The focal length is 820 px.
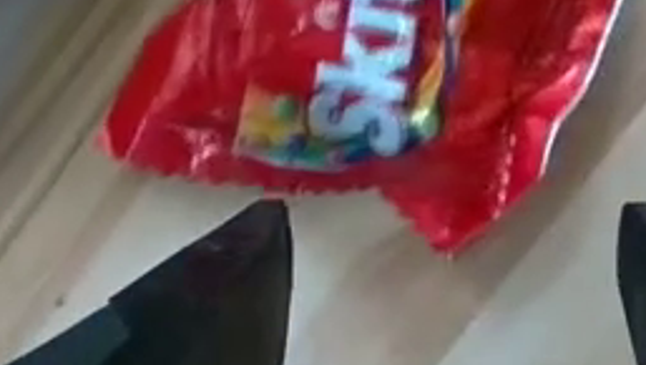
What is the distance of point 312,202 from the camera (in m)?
0.134

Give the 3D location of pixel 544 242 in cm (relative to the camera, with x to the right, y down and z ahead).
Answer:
(3.7, 1.0, 13.5)

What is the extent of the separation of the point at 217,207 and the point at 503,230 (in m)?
0.047

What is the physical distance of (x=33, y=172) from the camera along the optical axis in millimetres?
135

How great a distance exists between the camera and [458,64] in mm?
117

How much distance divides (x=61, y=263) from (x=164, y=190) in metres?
0.021

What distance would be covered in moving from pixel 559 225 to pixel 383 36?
46 mm

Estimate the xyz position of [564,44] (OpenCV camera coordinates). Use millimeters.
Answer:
(36, -21, 117)

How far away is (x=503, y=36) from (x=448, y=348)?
5.4 centimetres

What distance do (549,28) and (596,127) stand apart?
2.2 cm

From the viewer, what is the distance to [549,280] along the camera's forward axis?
136mm

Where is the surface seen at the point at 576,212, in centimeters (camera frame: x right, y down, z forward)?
(4.2, 0.5, 13.3)

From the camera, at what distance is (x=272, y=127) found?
119 millimetres

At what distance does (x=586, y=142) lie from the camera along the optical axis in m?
0.131

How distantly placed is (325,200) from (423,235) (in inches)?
0.66

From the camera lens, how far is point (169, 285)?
0.079 m

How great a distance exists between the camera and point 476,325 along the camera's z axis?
0.138 meters

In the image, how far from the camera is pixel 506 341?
0.139m
